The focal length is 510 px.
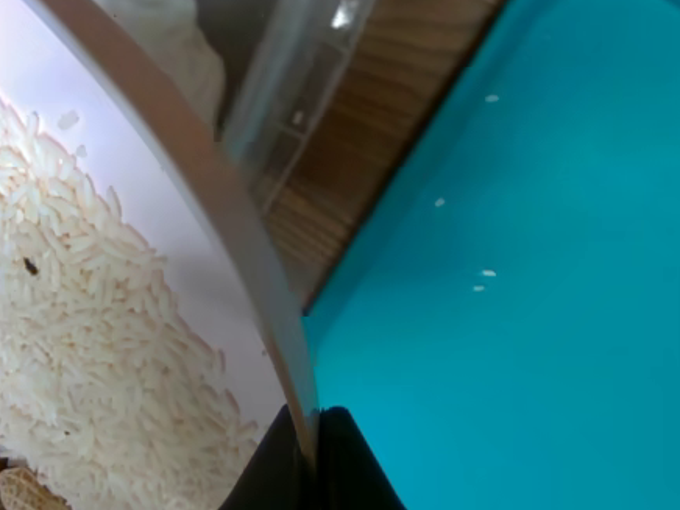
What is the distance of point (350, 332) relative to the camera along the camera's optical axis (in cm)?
28.7

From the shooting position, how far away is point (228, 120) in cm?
26.0

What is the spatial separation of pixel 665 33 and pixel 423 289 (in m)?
0.157

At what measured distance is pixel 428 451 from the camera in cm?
30.3

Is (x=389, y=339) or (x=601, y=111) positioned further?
(x=389, y=339)

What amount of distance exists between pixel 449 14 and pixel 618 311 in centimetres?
16.8

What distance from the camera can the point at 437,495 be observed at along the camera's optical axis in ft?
1.023

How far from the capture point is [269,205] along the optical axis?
0.274 m

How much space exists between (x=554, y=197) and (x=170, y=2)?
200 millimetres

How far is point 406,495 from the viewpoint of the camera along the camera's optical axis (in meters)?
0.315

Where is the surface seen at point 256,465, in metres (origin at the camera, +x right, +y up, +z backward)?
(-0.011, -0.029, -0.069)

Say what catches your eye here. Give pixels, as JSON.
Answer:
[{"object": "rice", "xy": [17, 293]}]

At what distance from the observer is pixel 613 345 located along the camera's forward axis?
0.877 ft

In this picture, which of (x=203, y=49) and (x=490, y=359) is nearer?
(x=203, y=49)

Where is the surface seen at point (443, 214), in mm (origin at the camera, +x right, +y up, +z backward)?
(52, 21, -259)

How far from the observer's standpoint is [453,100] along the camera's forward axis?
0.780 feet

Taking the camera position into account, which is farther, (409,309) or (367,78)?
(409,309)

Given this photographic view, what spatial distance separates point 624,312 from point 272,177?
0.193 meters
